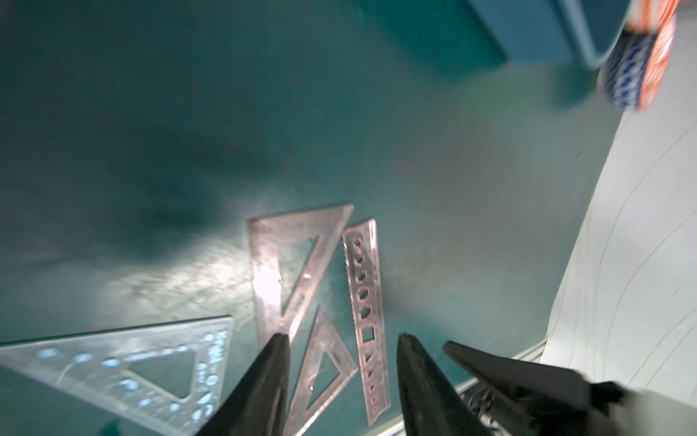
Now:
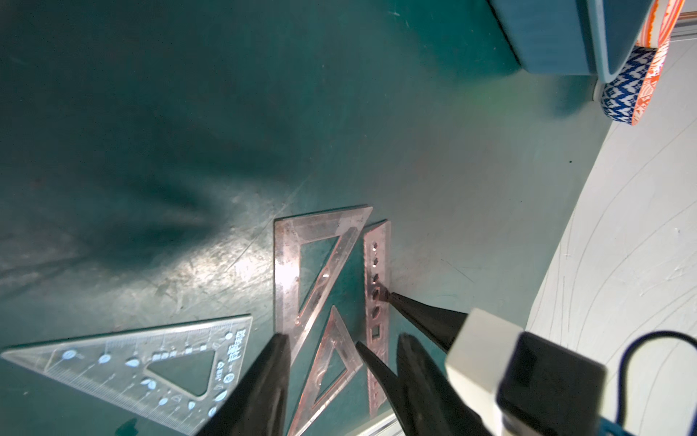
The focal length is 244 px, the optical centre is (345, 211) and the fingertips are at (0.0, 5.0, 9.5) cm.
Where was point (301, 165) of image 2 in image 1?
[273, 165]
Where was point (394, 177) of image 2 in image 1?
[374, 175]
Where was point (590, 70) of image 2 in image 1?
[572, 55]
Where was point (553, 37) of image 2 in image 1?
[529, 24]
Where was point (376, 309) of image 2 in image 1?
[367, 310]
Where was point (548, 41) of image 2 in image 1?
[526, 28]
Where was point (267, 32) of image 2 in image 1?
[225, 36]
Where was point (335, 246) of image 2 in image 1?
[316, 246]
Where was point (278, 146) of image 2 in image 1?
[247, 146]
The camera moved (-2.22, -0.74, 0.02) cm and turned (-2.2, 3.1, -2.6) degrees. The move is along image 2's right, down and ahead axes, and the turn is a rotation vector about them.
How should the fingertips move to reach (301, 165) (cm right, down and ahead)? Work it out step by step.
Match in image 1: (273, 165)
Lens distortion: small
Without the rotation = (273, 165) rotated by (2.2, -3.1, 2.6) degrees = (260, 151)
Disparity in x = 260 - 301 = -41 px
Pixels from centre = 260 - 345 = -85 px
Depth = (focal length × move right - pixels from centre × move ahead) / disparity = (244 × (-2.22) - (-85) × 0.02) / (-41) = (-541.68 - (-1.7)) / (-41) = -539.98 / (-41) = 13.2 cm
Right of the camera ≈ -2.4 cm
Down from the camera ≈ -2.3 cm
Offset = (right, down, depth) - fingertips = (-2.4, -2.3, 13.2) - (0.0, 5.0, 9.5) = (-2.4, -7.3, 3.7) cm
Between the fingers? no
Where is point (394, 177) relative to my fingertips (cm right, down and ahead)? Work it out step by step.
Match in image 1: (374, 175)
Lens distortion: small
Without the rotation = (374, 175) rotated by (2.2, -3.1, 2.6) degrees = (363, 167)
Disparity in x = 363 - 394 = -31 px
Pixels from centre = 363 - 345 = 18 px
Depth = (focal length × move right - pixels from centre × move ahead) / disparity = (244 × (-2.22) - 18 × 0.02) / (-31) = (-541.68 - 0.36) / (-31) = -542.04 / (-31) = 17.5 cm
Right of the camera = (x - centre x) × depth / focal length = (394 - 345) × 17.5 / 244 = 3.5 cm
Down from the camera = (y - centre y) × depth / focal length = (177 - 211) × 17.5 / 244 = -2.4 cm
Offset = (right, down, depth) - fingertips = (3.5, -2.4, 17.5) - (0.0, 5.0, 9.5) = (3.5, -7.4, 8.0) cm
Between the fingers? no
